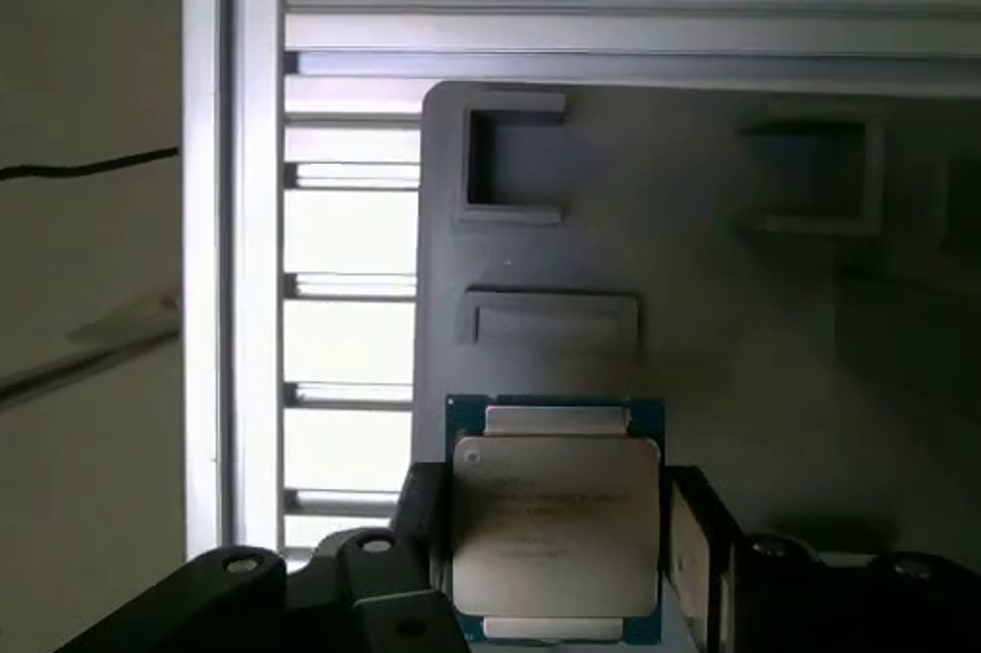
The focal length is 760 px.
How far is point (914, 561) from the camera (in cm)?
11.0
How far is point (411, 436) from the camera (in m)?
0.268
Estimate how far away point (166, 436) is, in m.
1.134
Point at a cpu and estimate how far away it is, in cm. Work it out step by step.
Position in the image: (554, 513)
Edge pixels: (552, 642), (555, 399)
Size in pixels = √((555 − 552)² + (642 − 399)²) = 243 px
Physical size ≈ 4.9 cm
Depth = focal length × physical size / size in pixels = 760 × 4.9 / 243 = 15.3 cm
